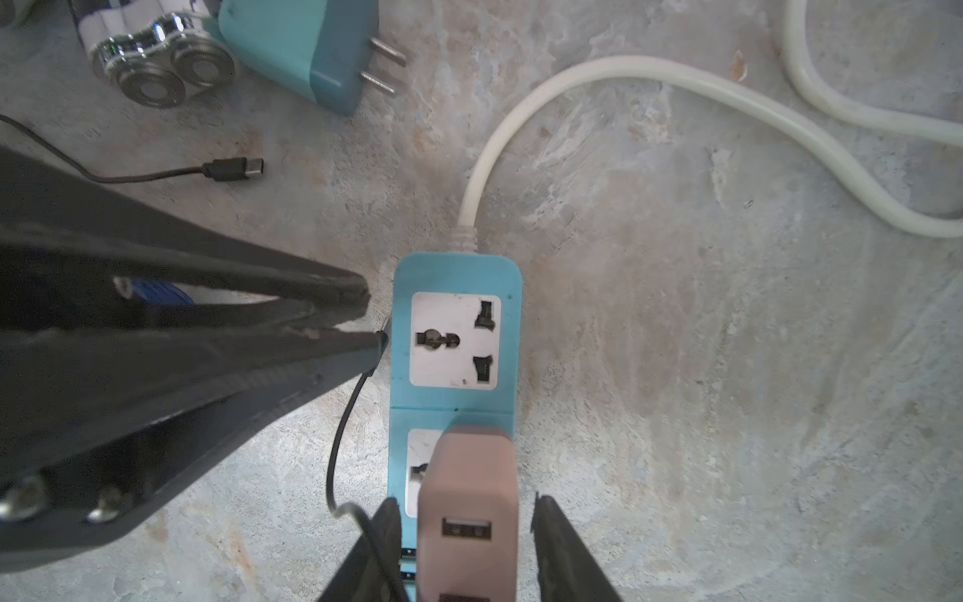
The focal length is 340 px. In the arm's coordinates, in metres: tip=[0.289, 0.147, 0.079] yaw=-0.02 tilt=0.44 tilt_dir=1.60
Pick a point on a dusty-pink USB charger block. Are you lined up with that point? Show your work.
Dusty-pink USB charger block: pixel (469, 479)
Where the gripper would land: (468, 512)
Gap right in the image ≈ 0.001 m
Gap up in the image ≈ 0.012 m
Image right, in the arm's axes = (cos(yaw), sin(yaw)) = (cos(-0.02), sin(-0.02)) = (1.000, -0.020)
Image up, in the arm's axes = (-sin(yaw), cos(yaw)) = (0.020, 1.000)
Move = gap right × image right + gap up × image up = 0.001 × (1.000, -0.020) + 0.012 × (0.020, 1.000) = (0.001, 0.012) m
Goal = tip + move = (0.289, 0.147) + (0.001, 0.012) = (0.290, 0.159) m
Length of the move = √(0.001² + 0.012²) = 0.012 m
Lined up (within 0.02 m)? 0.012 < 0.02, so yes
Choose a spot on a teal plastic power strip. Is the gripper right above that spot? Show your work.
Teal plastic power strip: pixel (455, 276)
Where the gripper would land: (468, 512)
Gap right in the image ≈ -0.005 m
Gap up in the image ≈ 0.064 m
Image right, in the arm's axes = (cos(yaw), sin(yaw)) = (cos(-0.02), sin(-0.02)) = (1.000, -0.020)
Image up, in the arm's axes = (-sin(yaw), cos(yaw)) = (0.020, 1.000)
Move = gap right × image right + gap up × image up = -0.005 × (1.000, -0.020) + 0.064 × (0.020, 1.000) = (-0.004, 0.064) m
Goal = tip + move = (0.289, 0.147) + (-0.004, 0.064) = (0.285, 0.211) m
Length of the move = √((-0.004)² + 0.064²) = 0.064 m
Lined up (within 0.02 m)? 0.064 ≥ 0.02, so no
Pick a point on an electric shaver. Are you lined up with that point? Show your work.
Electric shaver: pixel (151, 73)
Where the gripper would land: (468, 512)
Gap right in the image ≈ -0.124 m
Gap up in the image ≈ 0.138 m
Image right, in the arm's axes = (cos(yaw), sin(yaw)) = (cos(-0.02), sin(-0.02)) = (1.000, -0.020)
Image up, in the arm's axes = (-sin(yaw), cos(yaw)) = (0.020, 1.000)
Move = gap right × image right + gap up × image up = -0.124 × (1.000, -0.020) + 0.138 × (0.020, 1.000) = (-0.121, 0.140) m
Goal = tip + move = (0.289, 0.147) + (-0.121, 0.140) = (0.168, 0.287) m
Length of the move = √((-0.121)² + 0.140²) = 0.185 m
Lined up (within 0.02 m)? 0.185 ≥ 0.02, so no
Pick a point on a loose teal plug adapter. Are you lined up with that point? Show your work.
Loose teal plug adapter: pixel (307, 46)
Where the gripper would land: (468, 512)
Gap right in the image ≈ -0.060 m
Gap up in the image ≈ 0.142 m
Image right, in the arm's axes = (cos(yaw), sin(yaw)) = (cos(-0.02), sin(-0.02)) = (1.000, -0.020)
Image up, in the arm's axes = (-sin(yaw), cos(yaw)) = (0.020, 1.000)
Move = gap right × image right + gap up × image up = -0.060 × (1.000, -0.020) + 0.142 × (0.020, 1.000) = (-0.057, 0.143) m
Goal = tip + move = (0.289, 0.147) + (-0.057, 0.143) = (0.232, 0.290) m
Length of the move = √((-0.057)² + 0.143²) = 0.154 m
Lined up (within 0.02 m)? 0.154 ≥ 0.02, so no
